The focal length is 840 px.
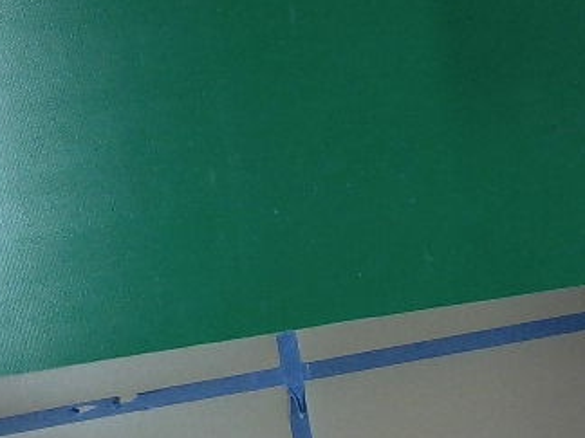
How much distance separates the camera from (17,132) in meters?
0.31

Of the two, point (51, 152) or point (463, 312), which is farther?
point (463, 312)

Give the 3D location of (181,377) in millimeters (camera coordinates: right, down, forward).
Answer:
(-55, 79, 418)

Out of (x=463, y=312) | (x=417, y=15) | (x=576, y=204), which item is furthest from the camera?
(x=463, y=312)

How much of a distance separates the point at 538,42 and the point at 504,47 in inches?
0.50

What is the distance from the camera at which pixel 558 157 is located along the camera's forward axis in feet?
1.04

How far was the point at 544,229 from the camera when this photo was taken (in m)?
0.33

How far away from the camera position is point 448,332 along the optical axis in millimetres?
419

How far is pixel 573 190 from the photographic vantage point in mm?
322

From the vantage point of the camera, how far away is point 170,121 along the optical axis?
1.008 ft

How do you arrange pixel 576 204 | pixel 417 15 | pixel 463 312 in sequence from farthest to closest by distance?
pixel 463 312
pixel 576 204
pixel 417 15

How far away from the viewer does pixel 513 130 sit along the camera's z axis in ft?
1.03

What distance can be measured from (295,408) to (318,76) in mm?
191

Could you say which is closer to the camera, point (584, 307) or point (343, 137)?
point (343, 137)

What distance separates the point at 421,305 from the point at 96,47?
0.16 m

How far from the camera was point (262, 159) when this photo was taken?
0.31 m

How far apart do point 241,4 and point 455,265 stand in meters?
0.13

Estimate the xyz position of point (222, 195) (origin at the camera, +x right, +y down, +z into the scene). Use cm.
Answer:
(-2.6, -0.9, 31.5)

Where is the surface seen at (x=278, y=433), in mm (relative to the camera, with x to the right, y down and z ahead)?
(-7, 111, 431)

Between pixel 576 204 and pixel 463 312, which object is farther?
pixel 463 312

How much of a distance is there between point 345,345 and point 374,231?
112mm

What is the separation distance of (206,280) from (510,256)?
0.12 m

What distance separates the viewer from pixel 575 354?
1.402 feet
